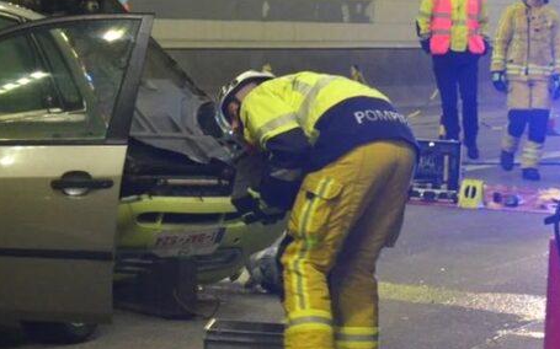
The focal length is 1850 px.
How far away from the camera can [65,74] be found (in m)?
8.95

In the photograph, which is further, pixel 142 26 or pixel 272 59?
pixel 272 59

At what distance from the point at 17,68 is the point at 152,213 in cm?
95

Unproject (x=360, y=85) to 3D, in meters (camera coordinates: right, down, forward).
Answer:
(0.35, -0.39, 8.04)

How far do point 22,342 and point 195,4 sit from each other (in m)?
15.3

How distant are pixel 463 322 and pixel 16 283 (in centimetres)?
291

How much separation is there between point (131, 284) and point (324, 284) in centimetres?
185

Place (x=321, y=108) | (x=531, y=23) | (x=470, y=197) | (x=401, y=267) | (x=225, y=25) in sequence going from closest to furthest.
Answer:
1. (x=321, y=108)
2. (x=401, y=267)
3. (x=470, y=197)
4. (x=531, y=23)
5. (x=225, y=25)

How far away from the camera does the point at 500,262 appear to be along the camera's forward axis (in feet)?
40.0

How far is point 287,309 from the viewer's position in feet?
25.2

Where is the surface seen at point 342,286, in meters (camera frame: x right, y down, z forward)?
(0.27, 0.48, 7.85)

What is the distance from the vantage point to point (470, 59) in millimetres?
18993

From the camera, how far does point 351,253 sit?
7.87 meters

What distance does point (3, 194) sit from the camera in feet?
26.4

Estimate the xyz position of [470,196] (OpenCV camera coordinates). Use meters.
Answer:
(1.56, 0.18, 15.15)

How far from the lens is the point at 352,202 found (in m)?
7.69

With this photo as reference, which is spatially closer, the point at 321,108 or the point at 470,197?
the point at 321,108

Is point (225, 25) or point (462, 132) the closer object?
point (462, 132)

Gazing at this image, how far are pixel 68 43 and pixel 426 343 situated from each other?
2336mm

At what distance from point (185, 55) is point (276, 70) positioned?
2288 mm

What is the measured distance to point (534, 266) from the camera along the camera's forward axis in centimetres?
1205

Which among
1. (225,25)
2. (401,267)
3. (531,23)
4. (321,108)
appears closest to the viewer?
(321,108)

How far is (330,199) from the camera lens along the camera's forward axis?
25.1ft
